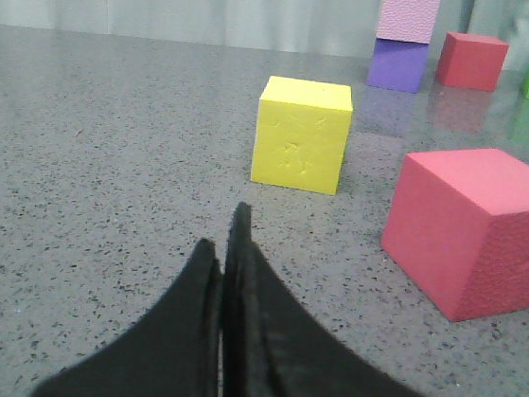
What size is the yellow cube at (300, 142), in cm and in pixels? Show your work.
True size ≈ 8.1 cm
Edge pixels: (295, 187), (309, 80)
Apparent size = √((309 − 295)² + (187 − 80)²) = 108 px
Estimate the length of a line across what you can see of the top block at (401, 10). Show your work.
True size ≈ 6.1 cm
Edge pixels: (380, 7), (435, 16)
Apparent size = √((435 − 380)² + (16 − 7)²) = 56 px
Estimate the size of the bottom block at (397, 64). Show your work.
True size ≈ 6.1 cm
Edge pixels: (372, 61), (424, 69)
Apparent size = √((424 − 372)² + (69 − 61)²) = 53 px
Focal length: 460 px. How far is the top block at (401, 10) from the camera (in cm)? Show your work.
Depth = focal length × true size ÷ apparent size = 460 × 6.1 ÷ 56 = 50.1 cm
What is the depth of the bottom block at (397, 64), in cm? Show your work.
Depth = focal length × true size ÷ apparent size = 460 × 6.1 ÷ 53 = 52.9 cm
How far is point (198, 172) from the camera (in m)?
0.334
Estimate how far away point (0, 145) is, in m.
0.351
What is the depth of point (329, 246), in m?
0.266
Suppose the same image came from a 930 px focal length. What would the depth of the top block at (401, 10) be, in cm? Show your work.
Depth = focal length × true size ÷ apparent size = 930 × 6.1 ÷ 56 = 101.3 cm
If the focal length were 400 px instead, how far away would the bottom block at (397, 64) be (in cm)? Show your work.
Depth = focal length × true size ÷ apparent size = 400 × 6.1 ÷ 53 = 46.0 cm
